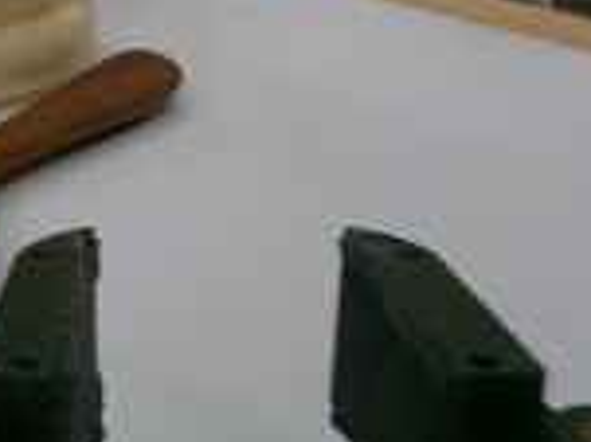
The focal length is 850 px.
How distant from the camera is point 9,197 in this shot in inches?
10.56

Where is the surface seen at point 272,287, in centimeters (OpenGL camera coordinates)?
(-0.8, -1.9, -25.0)

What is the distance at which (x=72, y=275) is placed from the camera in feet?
0.30

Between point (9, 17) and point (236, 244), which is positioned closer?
point (236, 244)

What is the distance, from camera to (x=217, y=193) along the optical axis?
28.5 centimetres

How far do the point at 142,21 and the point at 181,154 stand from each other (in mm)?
116

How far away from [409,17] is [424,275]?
344 mm

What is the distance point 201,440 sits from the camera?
201 millimetres

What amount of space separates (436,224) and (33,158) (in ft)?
0.44

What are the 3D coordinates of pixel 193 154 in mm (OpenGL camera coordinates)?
(-37, 24, -303)

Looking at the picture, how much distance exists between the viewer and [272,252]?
0.26 meters

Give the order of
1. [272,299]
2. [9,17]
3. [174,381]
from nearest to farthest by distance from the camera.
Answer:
[174,381] → [272,299] → [9,17]

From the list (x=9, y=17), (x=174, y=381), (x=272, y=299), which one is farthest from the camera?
(x=9, y=17)

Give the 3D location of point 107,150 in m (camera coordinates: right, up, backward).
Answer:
(-0.067, 0.025, -0.297)

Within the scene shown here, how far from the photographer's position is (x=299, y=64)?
369 millimetres

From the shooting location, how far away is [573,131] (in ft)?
1.14

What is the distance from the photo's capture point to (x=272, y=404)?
21.4 cm

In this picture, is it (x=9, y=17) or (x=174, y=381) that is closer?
(x=174, y=381)

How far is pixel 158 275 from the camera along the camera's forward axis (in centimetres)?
24.7

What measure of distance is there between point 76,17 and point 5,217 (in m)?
0.10

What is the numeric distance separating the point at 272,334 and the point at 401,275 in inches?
5.62

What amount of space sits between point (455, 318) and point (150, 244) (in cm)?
18.3
